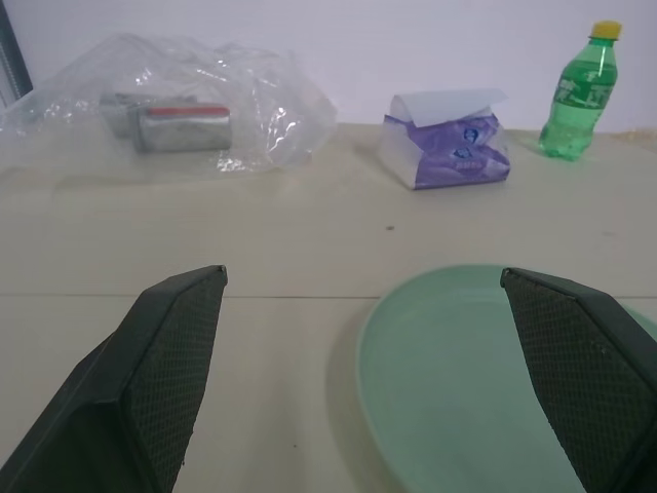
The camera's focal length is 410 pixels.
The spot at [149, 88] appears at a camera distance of 41.2 centimeters.
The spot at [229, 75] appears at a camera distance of 41.3 centimeters.
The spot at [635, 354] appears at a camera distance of 6.1 centimeters.
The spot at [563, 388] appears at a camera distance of 7.7 centimeters.
